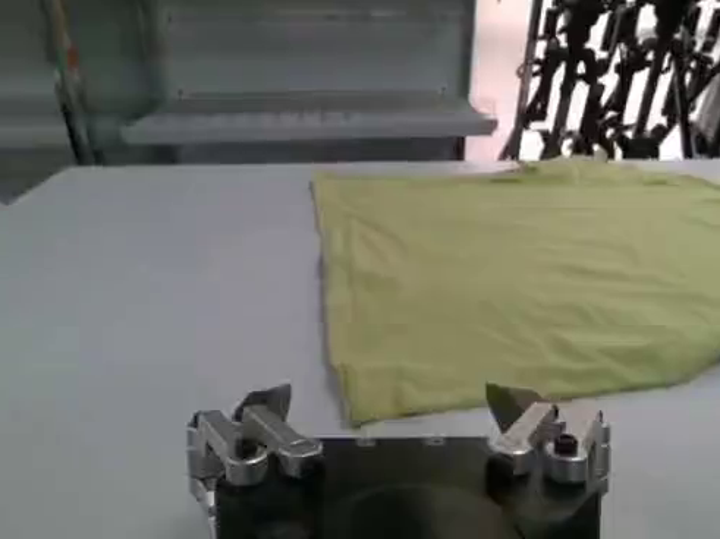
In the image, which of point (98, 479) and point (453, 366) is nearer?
point (98, 479)

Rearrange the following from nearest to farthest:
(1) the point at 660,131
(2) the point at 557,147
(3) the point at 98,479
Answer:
(3) the point at 98,479, (2) the point at 557,147, (1) the point at 660,131

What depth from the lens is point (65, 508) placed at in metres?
0.23

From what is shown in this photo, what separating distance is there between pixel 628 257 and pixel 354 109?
982mm

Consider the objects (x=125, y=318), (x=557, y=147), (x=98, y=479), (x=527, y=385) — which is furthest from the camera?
(x=557, y=147)

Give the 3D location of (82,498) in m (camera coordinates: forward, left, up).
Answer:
(0.230, 0.133, -0.110)

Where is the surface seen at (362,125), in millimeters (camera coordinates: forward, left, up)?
(1172, -7, 348)

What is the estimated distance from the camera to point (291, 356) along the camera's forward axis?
12.64 inches

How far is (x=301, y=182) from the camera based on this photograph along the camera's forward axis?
61.8 centimetres

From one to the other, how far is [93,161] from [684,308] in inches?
43.63

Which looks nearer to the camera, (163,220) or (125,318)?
(125,318)

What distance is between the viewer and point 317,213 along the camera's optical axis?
20.63 inches

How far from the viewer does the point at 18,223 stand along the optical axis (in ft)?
1.66

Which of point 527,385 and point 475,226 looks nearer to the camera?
point 527,385

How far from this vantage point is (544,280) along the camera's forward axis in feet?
1.33

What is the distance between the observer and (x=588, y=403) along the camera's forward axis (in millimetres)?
286

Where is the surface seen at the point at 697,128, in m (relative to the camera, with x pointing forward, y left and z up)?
(1.526, -1.072, 0.450)

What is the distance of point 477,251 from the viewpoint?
44.9cm

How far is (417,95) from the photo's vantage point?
1.43 meters

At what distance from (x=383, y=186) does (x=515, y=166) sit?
202 millimetres

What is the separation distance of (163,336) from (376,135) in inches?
37.04

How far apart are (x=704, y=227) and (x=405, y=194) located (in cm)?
31.9

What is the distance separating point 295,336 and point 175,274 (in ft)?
0.46
